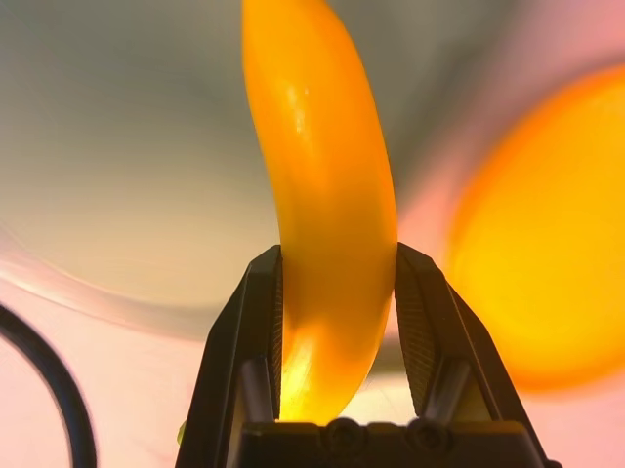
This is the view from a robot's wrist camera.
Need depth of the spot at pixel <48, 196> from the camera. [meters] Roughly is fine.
0.17
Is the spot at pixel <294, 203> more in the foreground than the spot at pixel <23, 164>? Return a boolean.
True
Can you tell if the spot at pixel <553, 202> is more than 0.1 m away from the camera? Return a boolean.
True
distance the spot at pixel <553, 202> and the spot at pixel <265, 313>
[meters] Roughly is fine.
0.18
